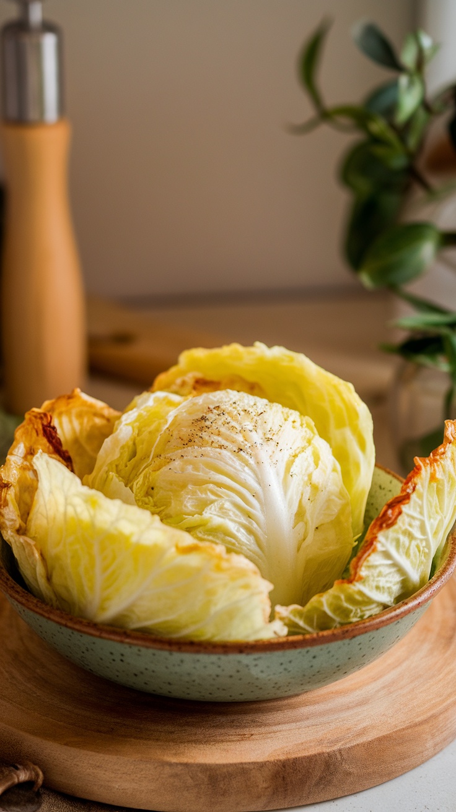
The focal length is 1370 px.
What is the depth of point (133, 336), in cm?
127.6
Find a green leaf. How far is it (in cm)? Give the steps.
Location: (313, 62)
Edge pixels: (317, 109), (323, 20)
Apparent size = √((323 - 317)² + (109 - 20)²) = 89 px
True size ≈ 7.4 cm
Distance = focal length × true size / apparent size = 1370 × 7.4 / 89 = 113.9 cm
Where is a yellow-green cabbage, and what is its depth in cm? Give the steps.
Location: (236, 482)
Edge pixels: (119, 421), (351, 546)
Apparent size = √((351 - 119)² + (546 - 421)²) = 264 px
True size ≈ 12.8 cm
Distance = focal length × true size / apparent size = 1370 × 12.8 / 264 = 66.4 cm
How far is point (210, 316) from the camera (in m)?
1.45
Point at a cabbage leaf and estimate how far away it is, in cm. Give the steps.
Location: (140, 567)
Edge pixels: (30, 512), (279, 634)
Apparent size = √((279 - 30)² + (634 - 512)²) = 277 px
True size ≈ 12.1 cm
Distance = focal length × true size / apparent size = 1370 × 12.1 / 277 = 59.8 cm
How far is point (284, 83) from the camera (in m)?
1.42
